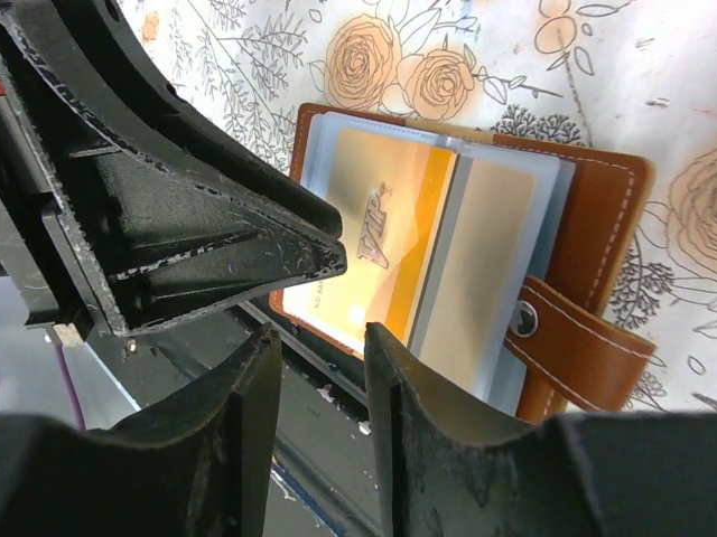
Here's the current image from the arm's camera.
From the lens, the point at (x=392, y=439) is about 86 millimetres away.
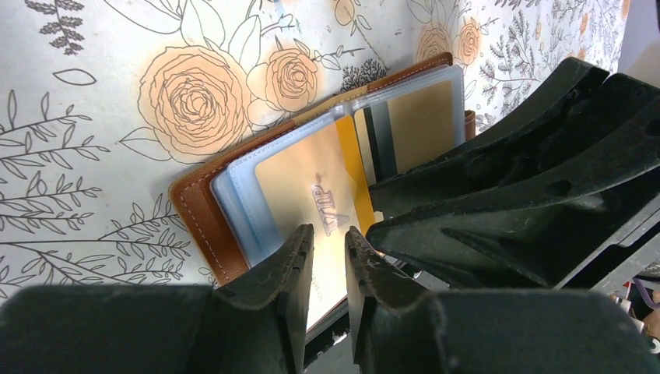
From the lens, the point at (x=266, y=274) is about 88 millimetres away.
